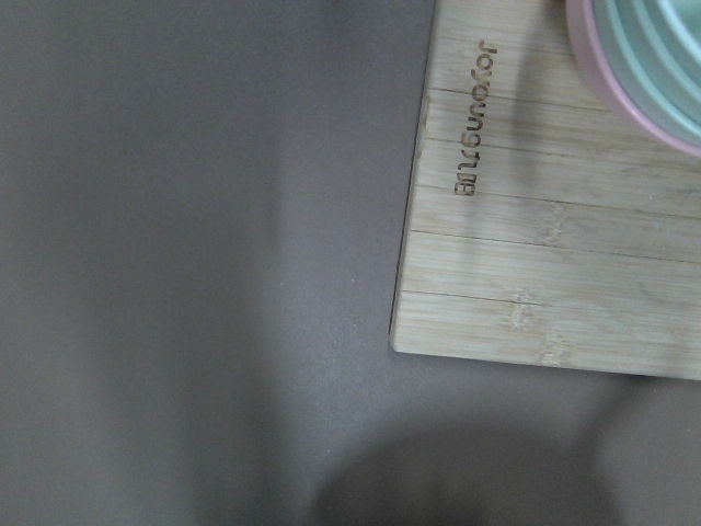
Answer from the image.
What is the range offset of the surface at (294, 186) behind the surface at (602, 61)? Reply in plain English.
Roughly 8.0 centimeters.
